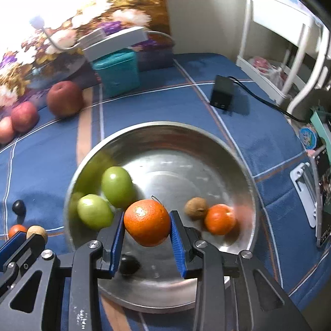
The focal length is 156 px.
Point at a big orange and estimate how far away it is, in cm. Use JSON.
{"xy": [147, 222], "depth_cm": 9.6}
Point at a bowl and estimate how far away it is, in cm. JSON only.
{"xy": [196, 132], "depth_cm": 18.7}
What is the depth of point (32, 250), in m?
0.086
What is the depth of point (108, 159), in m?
0.204
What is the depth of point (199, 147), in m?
0.195
